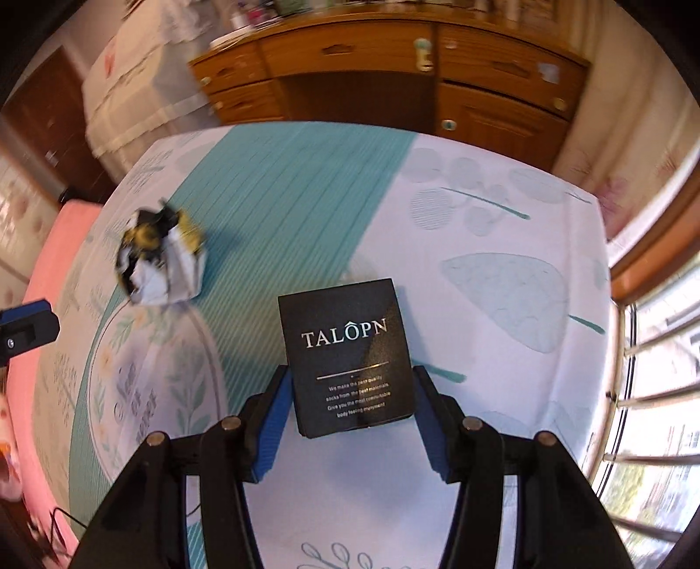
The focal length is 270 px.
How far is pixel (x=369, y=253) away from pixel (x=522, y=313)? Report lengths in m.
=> 0.098 metres
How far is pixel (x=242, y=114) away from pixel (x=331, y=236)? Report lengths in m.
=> 0.952 metres
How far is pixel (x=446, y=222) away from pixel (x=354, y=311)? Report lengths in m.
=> 0.086 metres
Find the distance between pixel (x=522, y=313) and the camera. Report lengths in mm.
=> 129 millimetres
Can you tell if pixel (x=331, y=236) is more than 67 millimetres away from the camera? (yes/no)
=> Yes
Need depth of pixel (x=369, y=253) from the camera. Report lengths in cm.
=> 15.9 centimetres
